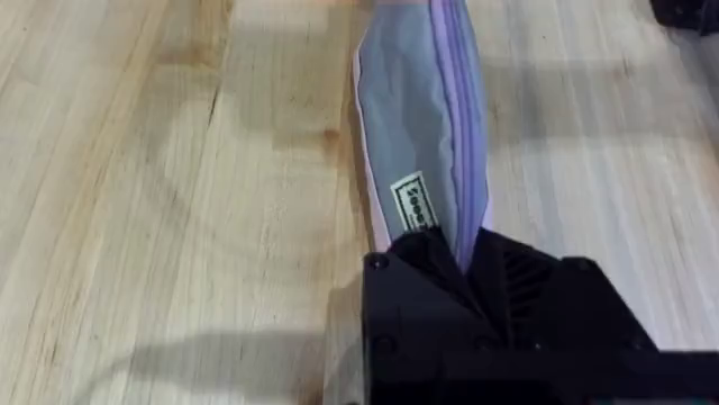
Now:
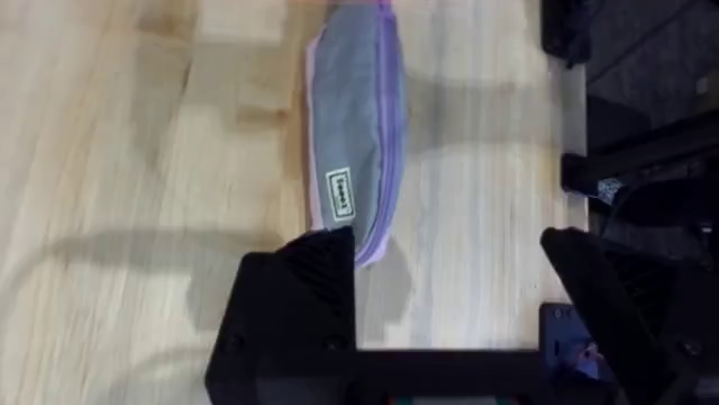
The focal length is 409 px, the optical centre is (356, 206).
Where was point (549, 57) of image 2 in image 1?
[671, 31]
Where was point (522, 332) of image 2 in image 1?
out of view
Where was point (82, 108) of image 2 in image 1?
[93, 152]
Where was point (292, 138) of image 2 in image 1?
[345, 161]
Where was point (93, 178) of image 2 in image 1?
[100, 231]
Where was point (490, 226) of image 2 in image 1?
[646, 253]
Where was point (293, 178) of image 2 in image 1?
[351, 210]
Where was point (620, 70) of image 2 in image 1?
out of view
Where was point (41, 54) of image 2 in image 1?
[53, 100]
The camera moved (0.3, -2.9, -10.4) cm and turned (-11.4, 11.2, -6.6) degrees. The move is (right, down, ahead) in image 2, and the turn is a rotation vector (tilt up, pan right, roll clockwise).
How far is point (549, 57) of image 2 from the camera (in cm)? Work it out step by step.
In image 1: (671, 31)
Lens distortion: small
Corrected for the turn = (671, 31) rotated by (11.4, -11.2, 6.6) degrees = (602, -11)
Parallax in y = -11 − 57 = -68 px
Pixels from centre = -11 − 206 = -217 px
Depth = (focal length × move down − pixels from centre × move ahead) / parallax = (409 × (-2.9) − (-217) × (-10.4)) / (-68) = (-1186.1 − 2256.8) / (-68) = -3442.9 / (-68) = 50.6 cm
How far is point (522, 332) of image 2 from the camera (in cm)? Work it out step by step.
In image 1: out of view, so can't triangulate
Depth ≈ 42.4 cm
